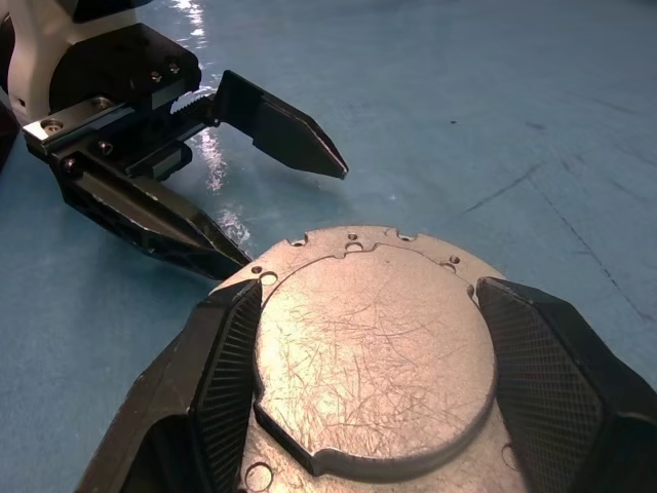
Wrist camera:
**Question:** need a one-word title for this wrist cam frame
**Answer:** Grippers

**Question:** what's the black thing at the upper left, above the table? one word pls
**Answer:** Gripper

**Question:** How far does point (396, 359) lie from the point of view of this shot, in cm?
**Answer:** 9.1 cm

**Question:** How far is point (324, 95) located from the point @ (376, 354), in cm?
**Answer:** 23.4 cm

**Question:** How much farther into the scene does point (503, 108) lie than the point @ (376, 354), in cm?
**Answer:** 17.2 cm

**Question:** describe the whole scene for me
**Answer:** A scratched, round metal piece on a plate with holes sits between two dark ridged fingers at the bottom of the view. At the upper left, a black two-jaw gripper on a white arm is open just behind it. The surface below is blue with some dark scuff marks and a few shiny reflections.

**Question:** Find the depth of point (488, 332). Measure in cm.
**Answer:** 9.6 cm

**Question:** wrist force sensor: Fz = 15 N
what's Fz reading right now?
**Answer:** Fz is reading 15 N.

